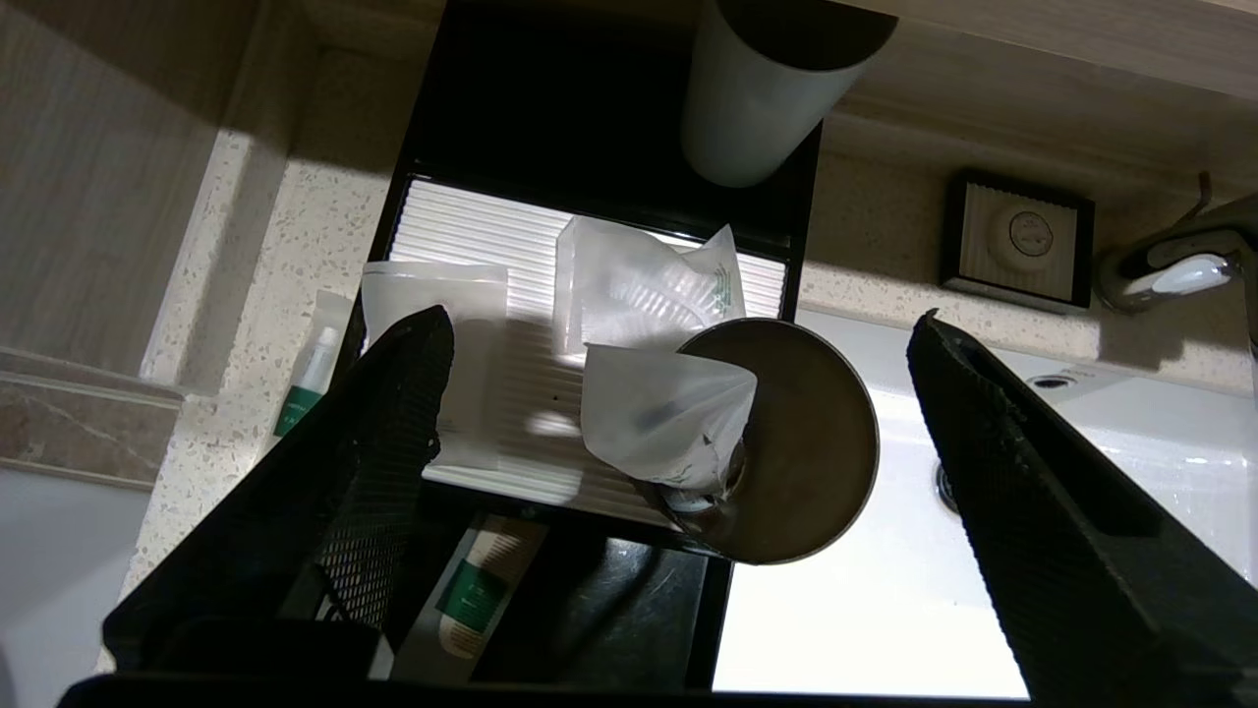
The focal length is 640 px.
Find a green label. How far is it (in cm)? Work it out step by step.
Pixel: (474, 593)
Endpoints: (458, 621), (486, 571)
Span in pixels = √((486 - 458)² + (621 - 571)²) = 57 px
Real span ≈ 2.9 cm
Depth = focal length · real span / span in pixels = 640 · 2.9 / 57 = 32.6 cm
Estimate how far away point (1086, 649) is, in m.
0.078
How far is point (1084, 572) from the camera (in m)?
0.079
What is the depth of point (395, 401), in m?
0.093
